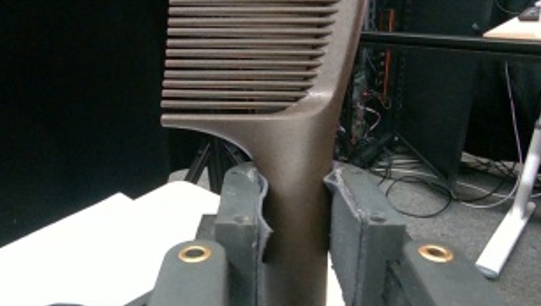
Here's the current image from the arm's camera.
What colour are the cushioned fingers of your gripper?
Dark grey.
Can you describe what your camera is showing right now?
A brown comb is held upright by its handle between my dark gripper fingers, with a white surface, a grey carpeted floor, cables and dark equipment in the background.
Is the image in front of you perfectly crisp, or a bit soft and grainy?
A bit soft and grainy.
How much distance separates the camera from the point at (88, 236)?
approx. 0.42 meters
